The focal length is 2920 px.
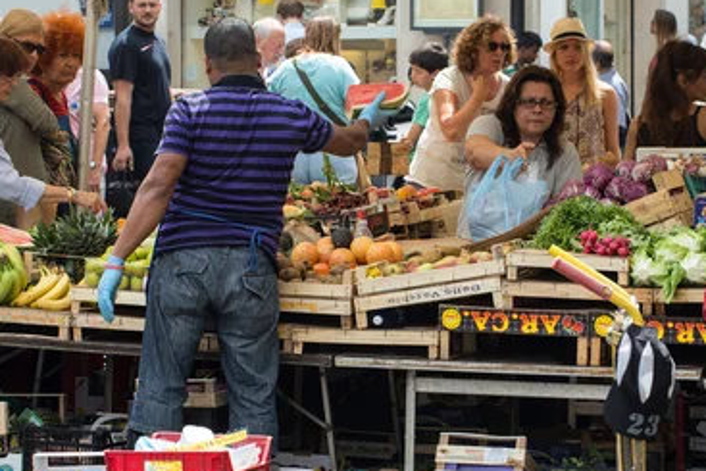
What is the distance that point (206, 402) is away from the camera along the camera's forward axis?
1228 cm

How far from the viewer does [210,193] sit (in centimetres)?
1174

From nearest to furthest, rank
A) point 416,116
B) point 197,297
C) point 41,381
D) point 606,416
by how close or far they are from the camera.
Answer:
point 606,416 < point 197,297 < point 41,381 < point 416,116

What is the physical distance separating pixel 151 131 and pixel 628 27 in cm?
1428

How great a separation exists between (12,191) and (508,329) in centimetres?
302

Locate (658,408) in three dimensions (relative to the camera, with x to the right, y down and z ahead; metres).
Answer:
(0.87, 0.49, 8.27)

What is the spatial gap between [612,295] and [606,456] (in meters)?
4.08

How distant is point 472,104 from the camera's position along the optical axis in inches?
600

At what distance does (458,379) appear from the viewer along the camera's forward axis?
12095mm

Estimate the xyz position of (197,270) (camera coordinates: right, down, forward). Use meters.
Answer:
(-0.62, 0.14, 11.73)

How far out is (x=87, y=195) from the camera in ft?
45.5

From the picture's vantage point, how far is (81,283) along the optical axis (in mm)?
12762

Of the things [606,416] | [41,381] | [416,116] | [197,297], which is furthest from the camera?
[416,116]

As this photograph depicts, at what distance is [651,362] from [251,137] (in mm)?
3793

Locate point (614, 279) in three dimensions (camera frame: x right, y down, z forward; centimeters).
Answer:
(105, 18, 1171)

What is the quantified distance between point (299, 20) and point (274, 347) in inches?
475

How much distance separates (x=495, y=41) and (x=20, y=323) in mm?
3516

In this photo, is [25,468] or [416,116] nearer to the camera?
[25,468]

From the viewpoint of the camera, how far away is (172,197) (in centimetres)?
1180

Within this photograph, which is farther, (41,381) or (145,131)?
(145,131)

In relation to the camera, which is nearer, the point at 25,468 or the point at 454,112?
the point at 25,468

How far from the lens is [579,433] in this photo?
42.2ft

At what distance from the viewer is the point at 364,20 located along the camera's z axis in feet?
103
